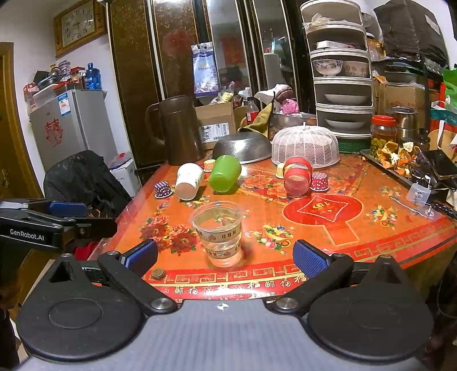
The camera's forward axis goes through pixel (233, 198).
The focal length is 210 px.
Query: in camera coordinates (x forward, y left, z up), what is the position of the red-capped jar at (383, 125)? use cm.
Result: [49.6, -48.1, 19.8]
